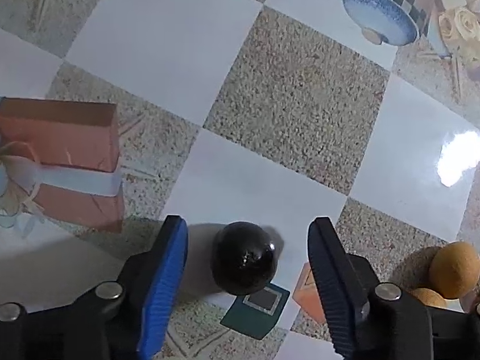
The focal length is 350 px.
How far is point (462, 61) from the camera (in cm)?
15.8
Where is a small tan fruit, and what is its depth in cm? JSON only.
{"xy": [454, 269], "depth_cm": 12.1}
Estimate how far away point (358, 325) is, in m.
0.067
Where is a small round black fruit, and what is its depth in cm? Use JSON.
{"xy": [243, 259], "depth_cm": 10.7}
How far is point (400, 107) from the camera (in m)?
0.148
